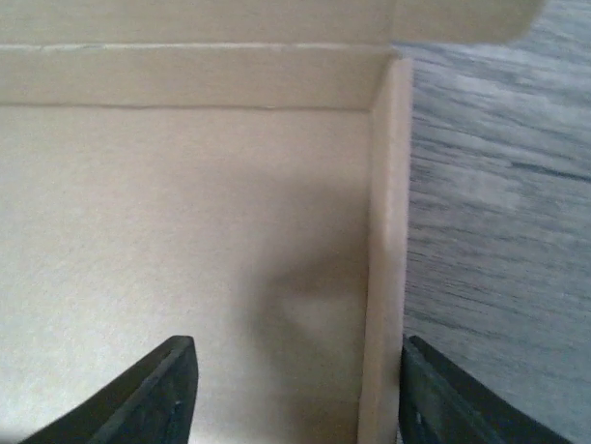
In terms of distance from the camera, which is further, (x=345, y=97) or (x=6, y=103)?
(x=6, y=103)

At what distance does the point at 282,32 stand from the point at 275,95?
2.9cm

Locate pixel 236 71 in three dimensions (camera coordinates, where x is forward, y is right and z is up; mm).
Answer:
(107, -17, 43)

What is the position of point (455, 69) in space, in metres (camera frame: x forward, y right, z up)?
(0.124, 0.052, 0.050)

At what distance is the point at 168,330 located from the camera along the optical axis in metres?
0.122

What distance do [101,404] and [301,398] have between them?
0.070 meters

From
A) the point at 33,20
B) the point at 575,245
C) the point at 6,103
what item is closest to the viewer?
the point at 33,20

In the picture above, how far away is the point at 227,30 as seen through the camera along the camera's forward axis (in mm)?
91

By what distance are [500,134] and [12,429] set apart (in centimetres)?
18.7

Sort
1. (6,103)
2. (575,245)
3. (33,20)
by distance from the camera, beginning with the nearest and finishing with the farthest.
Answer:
(33,20), (575,245), (6,103)

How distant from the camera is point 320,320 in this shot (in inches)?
4.67

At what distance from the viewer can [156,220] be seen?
127mm

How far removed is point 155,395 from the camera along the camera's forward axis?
72 mm

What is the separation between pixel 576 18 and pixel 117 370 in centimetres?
18.7

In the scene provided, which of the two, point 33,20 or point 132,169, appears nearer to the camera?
point 33,20

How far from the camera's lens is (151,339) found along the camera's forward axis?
12.2 cm

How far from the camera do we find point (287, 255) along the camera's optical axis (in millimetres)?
122

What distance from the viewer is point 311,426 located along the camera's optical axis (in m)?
0.115

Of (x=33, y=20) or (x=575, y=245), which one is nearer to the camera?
(x=33, y=20)

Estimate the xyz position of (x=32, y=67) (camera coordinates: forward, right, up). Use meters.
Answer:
(0.111, -0.080, 0.047)

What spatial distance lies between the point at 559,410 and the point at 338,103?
0.368 ft

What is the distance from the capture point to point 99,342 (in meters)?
0.124
